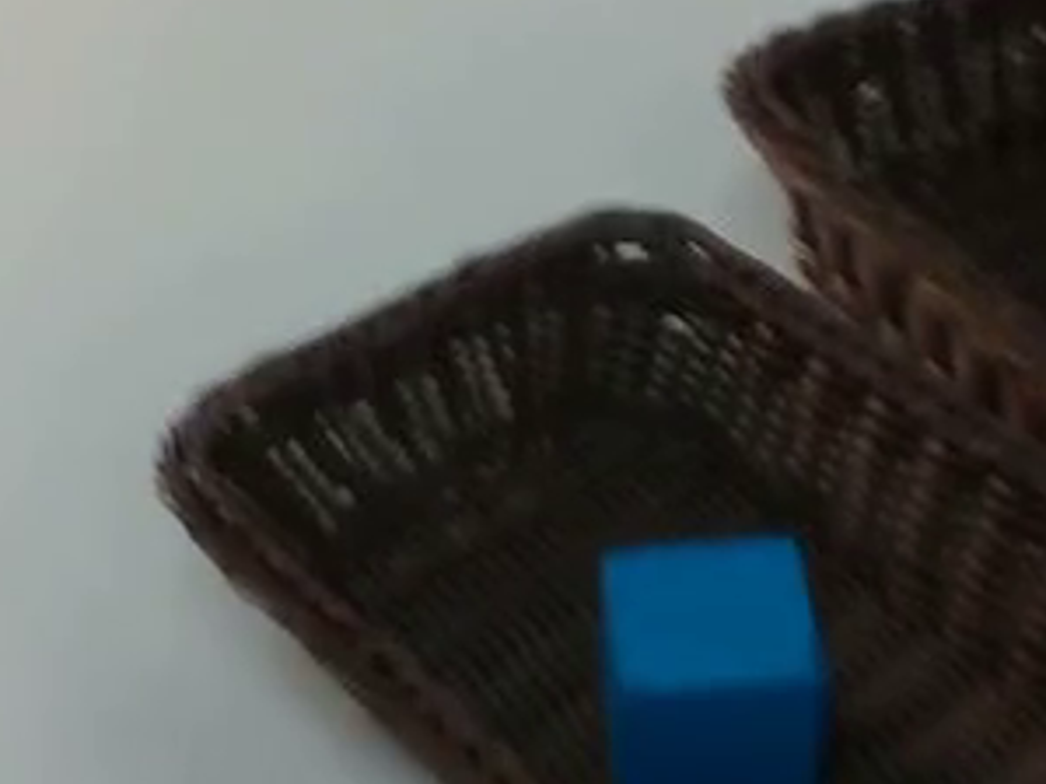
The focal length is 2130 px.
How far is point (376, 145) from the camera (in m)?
0.803
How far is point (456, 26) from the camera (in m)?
0.864
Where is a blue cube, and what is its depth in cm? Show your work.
Pixel: (715, 670)
Endpoints: (607, 684), (824, 668)
Apparent span = sqrt((824 - 607)^2 + (684 - 668)^2) = 218 px
Actual span ≈ 5.2 cm
Distance = focal length * actual span / apparent span = 2130 * 5.2 / 218 = 50.8 cm
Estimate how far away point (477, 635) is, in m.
0.594
